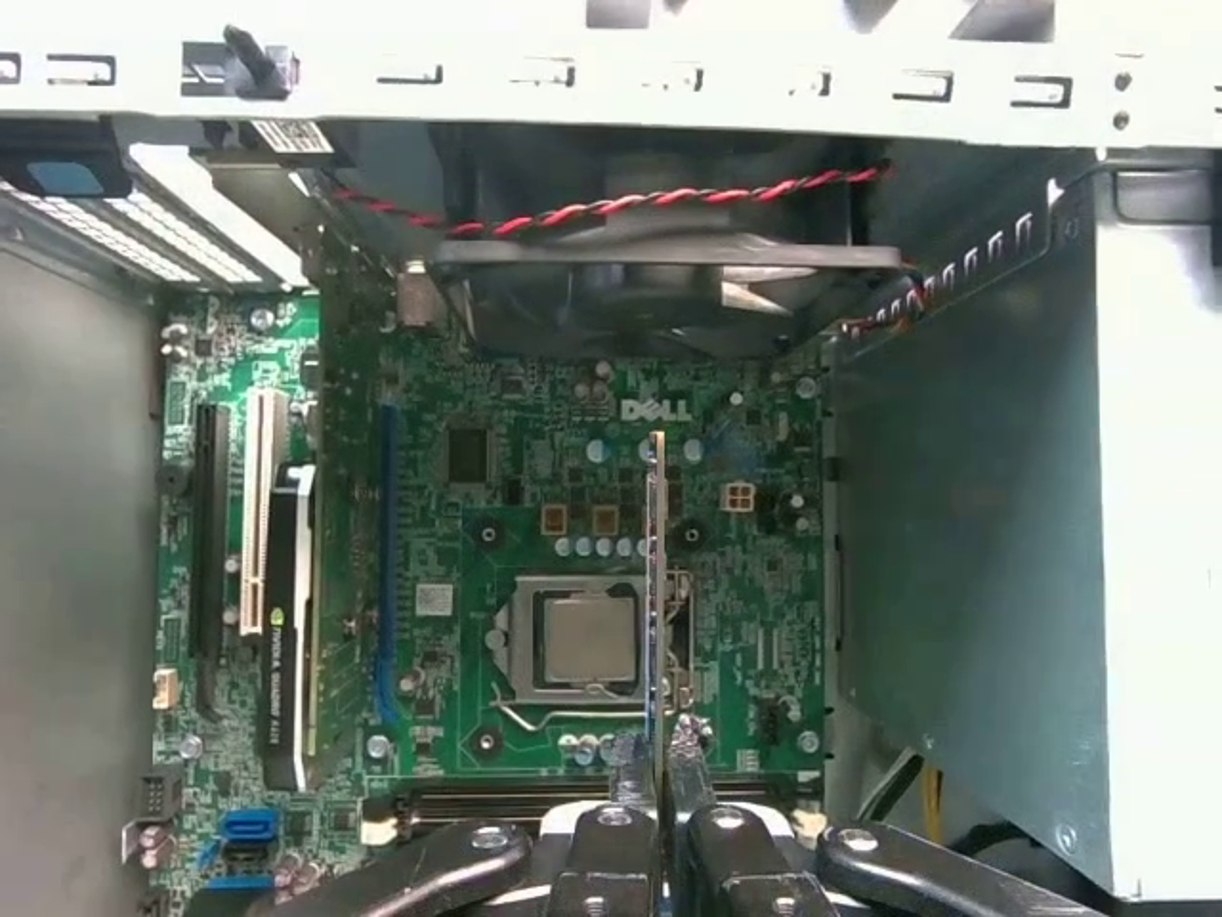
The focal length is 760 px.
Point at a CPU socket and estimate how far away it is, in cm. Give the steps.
Pixel: (566, 644)
Edges: (565, 575), (565, 703)
Apparent size = 703 − 575 = 128 px
Actual size ≈ 4.5 cm
Depth = focal length × actual size ÷ apparent size = 760 × 4.5 ÷ 128 = 26.7 cm
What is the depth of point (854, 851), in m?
0.104
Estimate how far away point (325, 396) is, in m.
0.208
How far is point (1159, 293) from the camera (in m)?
0.145
